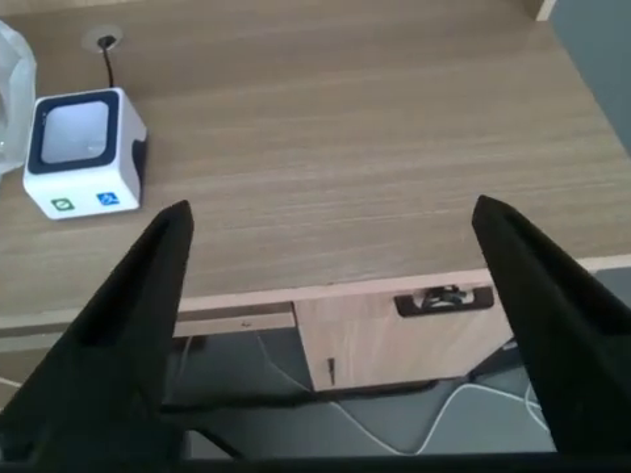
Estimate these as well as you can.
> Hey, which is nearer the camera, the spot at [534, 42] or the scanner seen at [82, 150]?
the scanner seen at [82, 150]
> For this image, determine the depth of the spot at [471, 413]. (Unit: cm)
98 centimeters
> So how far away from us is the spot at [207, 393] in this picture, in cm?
96 centimeters
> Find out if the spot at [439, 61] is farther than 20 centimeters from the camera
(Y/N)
Y
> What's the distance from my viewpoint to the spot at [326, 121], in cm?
46 centimeters
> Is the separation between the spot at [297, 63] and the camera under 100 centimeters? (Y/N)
Y
